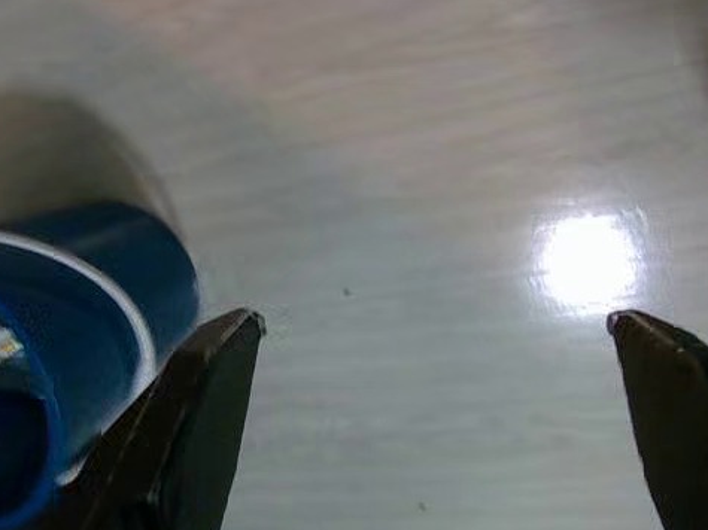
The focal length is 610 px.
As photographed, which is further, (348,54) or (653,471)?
(348,54)

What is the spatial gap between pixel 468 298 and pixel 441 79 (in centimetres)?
24.2

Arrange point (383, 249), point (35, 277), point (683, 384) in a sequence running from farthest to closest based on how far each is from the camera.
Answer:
point (383, 249), point (35, 277), point (683, 384)

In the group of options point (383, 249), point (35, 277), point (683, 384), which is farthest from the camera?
point (383, 249)

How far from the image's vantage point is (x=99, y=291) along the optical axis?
58.8cm

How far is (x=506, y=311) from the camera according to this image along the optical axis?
673 mm

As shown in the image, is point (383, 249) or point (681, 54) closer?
point (681, 54)

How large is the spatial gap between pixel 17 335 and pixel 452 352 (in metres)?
0.439

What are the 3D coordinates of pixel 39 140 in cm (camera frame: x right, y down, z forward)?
(-40.6, -16.2, 80.2)

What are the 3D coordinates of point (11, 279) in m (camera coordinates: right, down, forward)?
(-0.277, 0.011, 0.510)

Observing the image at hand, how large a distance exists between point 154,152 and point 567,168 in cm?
47.8

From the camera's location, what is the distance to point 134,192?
76.7 cm

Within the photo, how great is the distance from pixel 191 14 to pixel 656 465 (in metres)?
0.676

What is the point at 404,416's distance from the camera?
768mm

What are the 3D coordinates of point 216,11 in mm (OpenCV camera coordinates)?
(-146, -272, 644)

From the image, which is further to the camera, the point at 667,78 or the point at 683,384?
the point at 667,78

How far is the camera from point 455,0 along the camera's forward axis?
0.571m

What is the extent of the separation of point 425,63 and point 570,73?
0.467 ft

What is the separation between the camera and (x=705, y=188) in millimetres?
575

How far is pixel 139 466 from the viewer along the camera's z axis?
6.9 centimetres

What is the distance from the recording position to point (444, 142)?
2.040 ft

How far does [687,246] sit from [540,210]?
15.3cm

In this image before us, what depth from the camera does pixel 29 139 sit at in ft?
2.649
